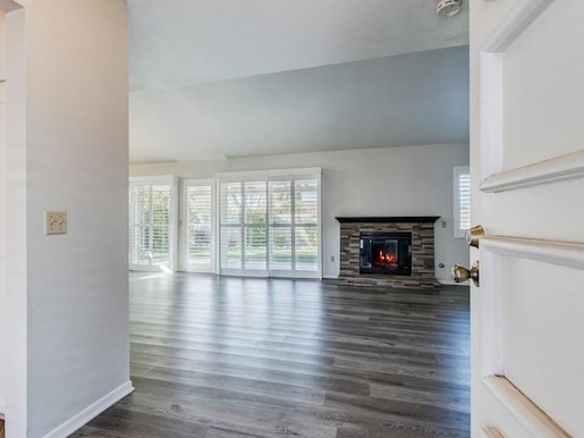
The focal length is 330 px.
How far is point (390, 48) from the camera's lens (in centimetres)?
267

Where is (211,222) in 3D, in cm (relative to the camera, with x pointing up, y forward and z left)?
(-8, 716, 178)

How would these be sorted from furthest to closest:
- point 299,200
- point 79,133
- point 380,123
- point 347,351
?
1. point 299,200
2. point 380,123
3. point 347,351
4. point 79,133

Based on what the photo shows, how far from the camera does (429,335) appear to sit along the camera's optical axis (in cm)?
328

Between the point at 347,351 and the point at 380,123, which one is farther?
the point at 380,123

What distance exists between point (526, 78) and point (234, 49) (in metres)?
2.47

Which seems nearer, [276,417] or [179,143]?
[276,417]

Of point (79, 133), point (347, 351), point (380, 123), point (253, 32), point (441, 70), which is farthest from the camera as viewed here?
point (380, 123)

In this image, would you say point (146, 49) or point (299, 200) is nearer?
point (146, 49)

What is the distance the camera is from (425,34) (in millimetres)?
2484

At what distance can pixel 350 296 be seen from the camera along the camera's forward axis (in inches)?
196

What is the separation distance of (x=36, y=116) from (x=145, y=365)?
188 centimetres

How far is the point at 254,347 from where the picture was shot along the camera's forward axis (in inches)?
113

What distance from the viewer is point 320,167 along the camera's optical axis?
21.4ft

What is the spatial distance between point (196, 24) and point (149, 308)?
3371 mm

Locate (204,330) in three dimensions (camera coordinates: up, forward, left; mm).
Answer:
(-1128, 3306, 890)

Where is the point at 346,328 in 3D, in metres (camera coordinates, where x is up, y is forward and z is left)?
(-1.12, 3.44, -0.55)

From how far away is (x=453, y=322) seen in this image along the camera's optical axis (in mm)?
3693

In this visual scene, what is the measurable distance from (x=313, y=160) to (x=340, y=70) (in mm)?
2609

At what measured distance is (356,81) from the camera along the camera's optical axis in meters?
4.40

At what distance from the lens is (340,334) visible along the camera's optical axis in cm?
326

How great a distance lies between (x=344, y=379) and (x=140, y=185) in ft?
21.6

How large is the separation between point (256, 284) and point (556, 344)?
554 centimetres
